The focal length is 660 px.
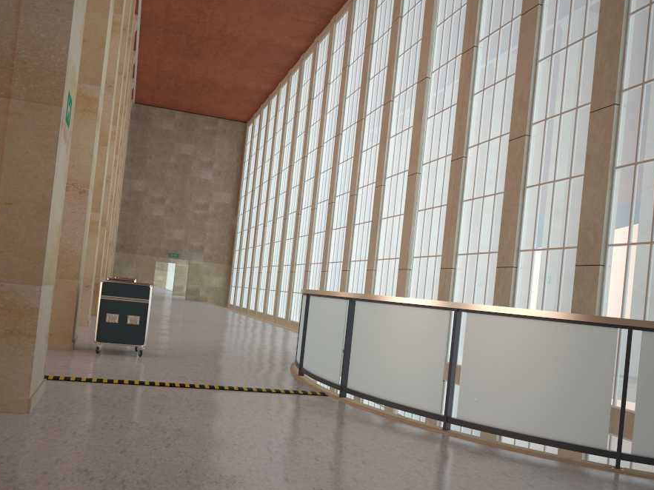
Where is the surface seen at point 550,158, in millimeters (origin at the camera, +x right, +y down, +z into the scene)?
(5584, -2144, 16562)

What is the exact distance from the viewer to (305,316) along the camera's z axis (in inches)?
518

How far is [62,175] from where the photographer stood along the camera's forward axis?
8.37 metres

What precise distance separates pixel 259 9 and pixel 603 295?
29268 mm

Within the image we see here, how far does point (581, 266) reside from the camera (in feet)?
48.1

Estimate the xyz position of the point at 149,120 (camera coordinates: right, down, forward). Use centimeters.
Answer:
(-1626, -1138, 6048)

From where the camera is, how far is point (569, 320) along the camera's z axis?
7969 millimetres

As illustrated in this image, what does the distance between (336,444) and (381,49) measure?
24773 mm

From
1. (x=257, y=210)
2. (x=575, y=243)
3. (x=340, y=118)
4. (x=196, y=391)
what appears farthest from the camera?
(x=257, y=210)

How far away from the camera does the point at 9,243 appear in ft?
24.1

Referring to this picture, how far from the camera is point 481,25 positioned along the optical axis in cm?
2096

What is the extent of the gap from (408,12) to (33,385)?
23271 mm

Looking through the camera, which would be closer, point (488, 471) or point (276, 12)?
point (488, 471)

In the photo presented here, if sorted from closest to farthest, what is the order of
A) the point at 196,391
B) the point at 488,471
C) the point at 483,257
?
the point at 488,471
the point at 196,391
the point at 483,257

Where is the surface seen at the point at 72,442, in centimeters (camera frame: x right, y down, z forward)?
(-246, 192, 623)

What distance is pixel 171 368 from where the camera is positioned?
12256 millimetres

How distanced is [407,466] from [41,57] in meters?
6.09

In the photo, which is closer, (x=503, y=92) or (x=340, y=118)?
(x=503, y=92)

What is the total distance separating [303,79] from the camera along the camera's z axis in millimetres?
43347

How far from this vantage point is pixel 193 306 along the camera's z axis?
4695 centimetres

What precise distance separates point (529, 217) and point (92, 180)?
424 inches

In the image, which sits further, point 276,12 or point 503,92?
point 276,12

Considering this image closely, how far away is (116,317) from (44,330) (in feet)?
18.3
